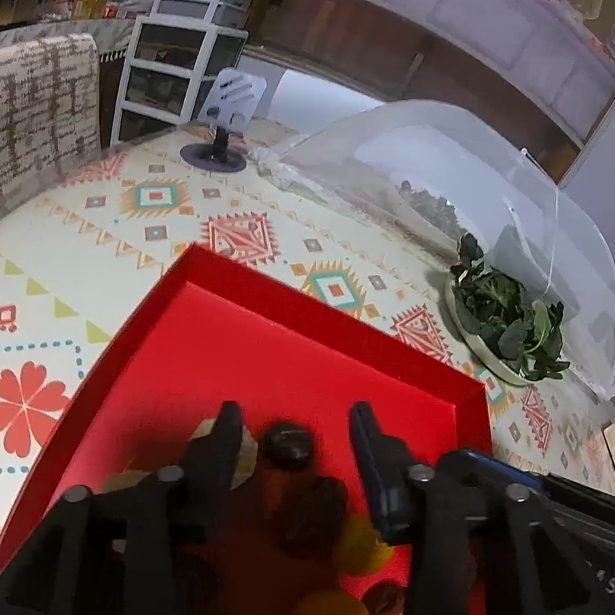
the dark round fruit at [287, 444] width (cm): 2.6
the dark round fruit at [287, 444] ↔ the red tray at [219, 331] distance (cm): 8.3
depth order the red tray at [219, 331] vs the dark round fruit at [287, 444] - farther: red tray
